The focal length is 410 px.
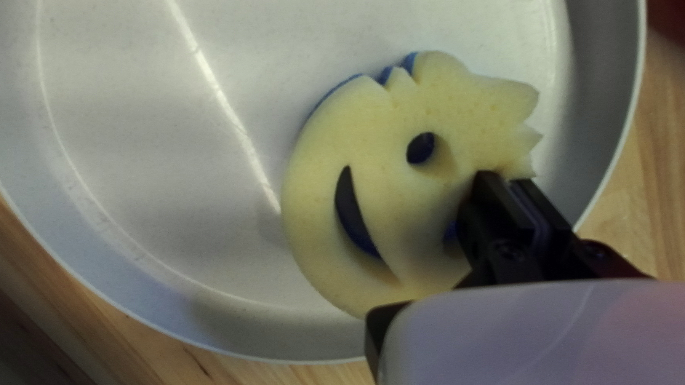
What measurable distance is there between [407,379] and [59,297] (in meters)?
0.214

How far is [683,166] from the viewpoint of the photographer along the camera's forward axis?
19.8cm

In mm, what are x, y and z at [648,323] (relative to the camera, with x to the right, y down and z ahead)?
(54, 23, 71)

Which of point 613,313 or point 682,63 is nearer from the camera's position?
point 613,313

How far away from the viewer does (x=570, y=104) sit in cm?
17.9

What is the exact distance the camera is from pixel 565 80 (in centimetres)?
17.6

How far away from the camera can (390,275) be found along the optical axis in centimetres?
16.8

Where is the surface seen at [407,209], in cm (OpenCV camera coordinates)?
(2.5, 0.6, 15.5)

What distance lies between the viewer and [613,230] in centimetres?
20.9

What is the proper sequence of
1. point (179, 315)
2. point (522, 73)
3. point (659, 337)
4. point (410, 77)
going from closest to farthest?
1. point (659, 337)
2. point (410, 77)
3. point (522, 73)
4. point (179, 315)

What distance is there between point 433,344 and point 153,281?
0.168 m

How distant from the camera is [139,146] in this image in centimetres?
17.6

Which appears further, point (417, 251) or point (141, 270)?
point (141, 270)

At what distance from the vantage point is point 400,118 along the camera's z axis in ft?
0.486

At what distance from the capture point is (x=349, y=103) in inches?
5.85

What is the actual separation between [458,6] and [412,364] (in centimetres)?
14.5

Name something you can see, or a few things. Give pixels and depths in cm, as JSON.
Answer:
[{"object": "plate", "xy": [146, 126], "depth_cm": 17.3}, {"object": "sponge", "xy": [389, 173], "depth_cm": 15.2}]
